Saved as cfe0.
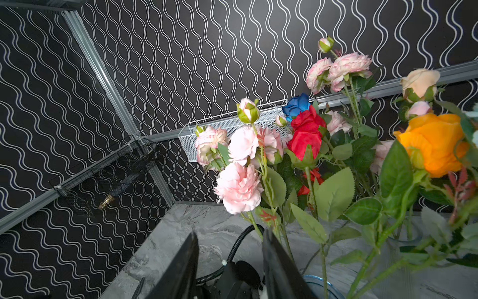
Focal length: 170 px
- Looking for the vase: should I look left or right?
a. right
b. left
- a. right
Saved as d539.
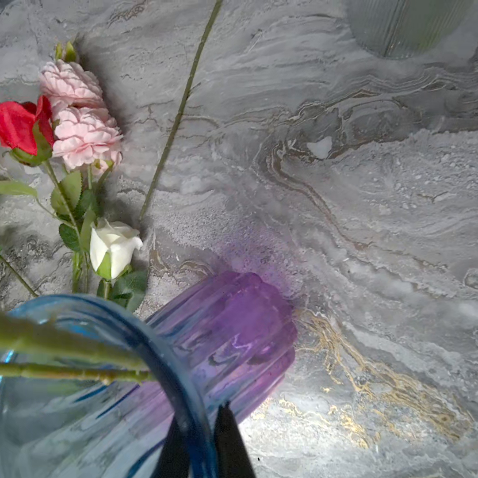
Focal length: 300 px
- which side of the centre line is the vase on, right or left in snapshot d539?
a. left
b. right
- a. left
